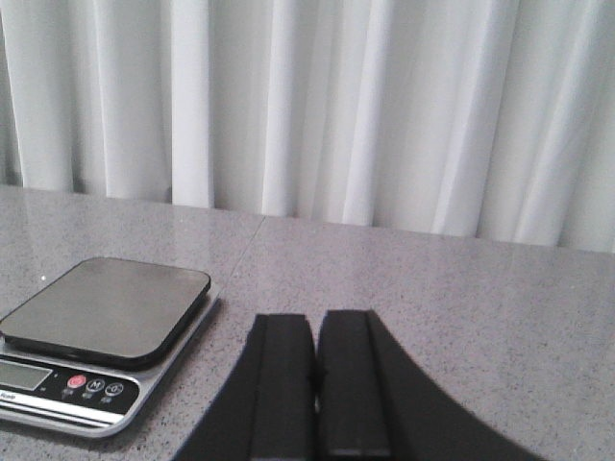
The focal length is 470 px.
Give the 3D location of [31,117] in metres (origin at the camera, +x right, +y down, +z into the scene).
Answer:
(-0.424, -0.158, 0.741)

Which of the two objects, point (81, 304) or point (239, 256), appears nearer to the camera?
point (81, 304)

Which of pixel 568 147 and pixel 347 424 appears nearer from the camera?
pixel 347 424

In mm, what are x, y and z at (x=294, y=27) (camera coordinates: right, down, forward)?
(-13, -265, 655)

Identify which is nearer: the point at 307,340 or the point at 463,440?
the point at 463,440

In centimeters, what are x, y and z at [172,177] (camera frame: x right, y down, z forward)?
(-21.3, -6.8, 76.5)

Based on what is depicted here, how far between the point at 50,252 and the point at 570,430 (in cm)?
56.5

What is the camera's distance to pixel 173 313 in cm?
40.7

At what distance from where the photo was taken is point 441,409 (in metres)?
0.07

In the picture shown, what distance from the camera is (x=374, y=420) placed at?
76mm

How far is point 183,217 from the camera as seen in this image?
0.71m

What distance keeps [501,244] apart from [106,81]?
632mm

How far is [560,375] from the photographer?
426 mm

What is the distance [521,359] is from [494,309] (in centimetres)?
8.8

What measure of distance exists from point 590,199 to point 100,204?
0.74m

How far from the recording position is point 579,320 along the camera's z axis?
516 mm

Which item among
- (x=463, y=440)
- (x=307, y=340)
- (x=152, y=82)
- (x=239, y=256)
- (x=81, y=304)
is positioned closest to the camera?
(x=463, y=440)

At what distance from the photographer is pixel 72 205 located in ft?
2.37

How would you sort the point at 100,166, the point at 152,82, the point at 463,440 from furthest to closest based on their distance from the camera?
the point at 100,166 > the point at 152,82 > the point at 463,440

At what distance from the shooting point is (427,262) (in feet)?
2.06

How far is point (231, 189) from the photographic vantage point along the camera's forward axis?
2.525 ft

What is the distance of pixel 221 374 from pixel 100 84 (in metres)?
0.51

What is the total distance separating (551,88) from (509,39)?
0.297 ft
